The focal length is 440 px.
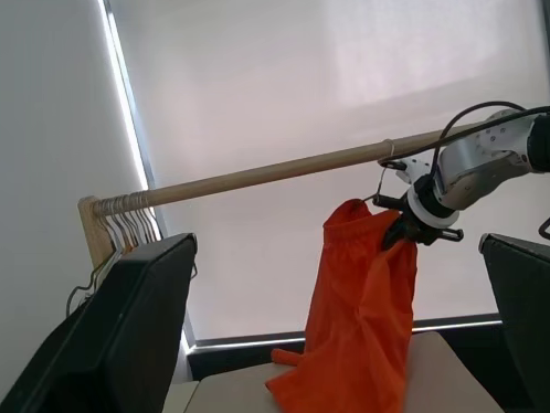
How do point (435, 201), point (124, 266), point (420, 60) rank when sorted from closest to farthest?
point (124, 266) → point (435, 201) → point (420, 60)

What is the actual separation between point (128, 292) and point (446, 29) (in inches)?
50.12

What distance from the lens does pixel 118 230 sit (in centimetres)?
74.0

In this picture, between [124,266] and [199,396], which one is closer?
[124,266]

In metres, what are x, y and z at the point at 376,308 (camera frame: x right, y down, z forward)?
(0.123, 0.123, 0.520)

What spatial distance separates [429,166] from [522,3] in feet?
2.772

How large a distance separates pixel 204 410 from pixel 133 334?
61.8 cm

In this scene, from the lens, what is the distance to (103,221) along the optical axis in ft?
2.412

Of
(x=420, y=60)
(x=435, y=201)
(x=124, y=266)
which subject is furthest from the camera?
(x=420, y=60)

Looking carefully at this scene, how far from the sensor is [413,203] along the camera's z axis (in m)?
0.520

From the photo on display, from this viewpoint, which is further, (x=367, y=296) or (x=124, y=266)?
(x=367, y=296)

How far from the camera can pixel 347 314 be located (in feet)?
1.993

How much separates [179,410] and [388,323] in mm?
344

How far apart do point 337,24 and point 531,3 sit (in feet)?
1.616

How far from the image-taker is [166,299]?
0.083m

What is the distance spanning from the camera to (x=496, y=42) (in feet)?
3.677

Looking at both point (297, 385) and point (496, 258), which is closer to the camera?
point (496, 258)

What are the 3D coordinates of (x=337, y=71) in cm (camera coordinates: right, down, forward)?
(17.7, -38.1, 123.8)

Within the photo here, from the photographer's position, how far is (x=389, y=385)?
1.596 ft

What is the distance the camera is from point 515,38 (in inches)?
43.55

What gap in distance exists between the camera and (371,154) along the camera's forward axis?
25.40 inches

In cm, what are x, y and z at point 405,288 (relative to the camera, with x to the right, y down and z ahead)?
(16.5, 10.4, 54.1)

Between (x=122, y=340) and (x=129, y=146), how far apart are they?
1.500 m
